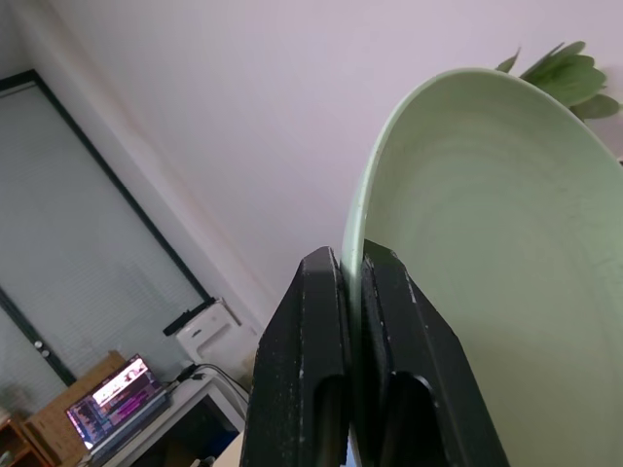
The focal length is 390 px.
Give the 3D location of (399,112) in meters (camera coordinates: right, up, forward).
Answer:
(0.025, 0.033, 0.103)

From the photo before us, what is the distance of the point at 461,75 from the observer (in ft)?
0.424

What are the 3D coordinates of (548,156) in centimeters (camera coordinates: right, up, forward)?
(10.9, 3.5, 17.1)

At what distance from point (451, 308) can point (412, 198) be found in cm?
4.0

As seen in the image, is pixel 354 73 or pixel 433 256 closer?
pixel 433 256

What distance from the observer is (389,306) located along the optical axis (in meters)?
0.068

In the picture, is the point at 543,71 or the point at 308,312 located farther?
the point at 543,71

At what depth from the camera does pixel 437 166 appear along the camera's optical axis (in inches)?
5.42

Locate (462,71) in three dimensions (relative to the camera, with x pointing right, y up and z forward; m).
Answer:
(0.053, 0.055, 0.129)

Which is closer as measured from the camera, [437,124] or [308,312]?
[308,312]

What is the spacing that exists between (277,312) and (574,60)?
56.5 cm

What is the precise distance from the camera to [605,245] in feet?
0.581

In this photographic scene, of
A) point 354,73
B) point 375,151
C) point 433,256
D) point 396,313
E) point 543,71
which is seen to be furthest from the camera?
point 354,73

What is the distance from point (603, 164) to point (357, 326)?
17.1 centimetres

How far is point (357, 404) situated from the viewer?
0.069 metres

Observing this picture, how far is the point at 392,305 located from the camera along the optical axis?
69 mm

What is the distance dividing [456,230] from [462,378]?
0.087m

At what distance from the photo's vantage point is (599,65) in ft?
1.694

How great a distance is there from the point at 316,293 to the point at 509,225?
11.9cm

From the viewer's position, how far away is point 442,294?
0.423ft

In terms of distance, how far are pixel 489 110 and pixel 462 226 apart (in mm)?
48

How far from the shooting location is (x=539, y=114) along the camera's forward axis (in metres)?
0.163

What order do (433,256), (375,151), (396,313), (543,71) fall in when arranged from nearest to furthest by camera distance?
(396,313)
(375,151)
(433,256)
(543,71)
